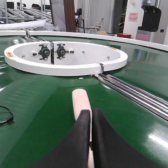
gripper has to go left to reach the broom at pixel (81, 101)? Yes.
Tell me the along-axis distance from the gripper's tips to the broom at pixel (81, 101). 248 millimeters.
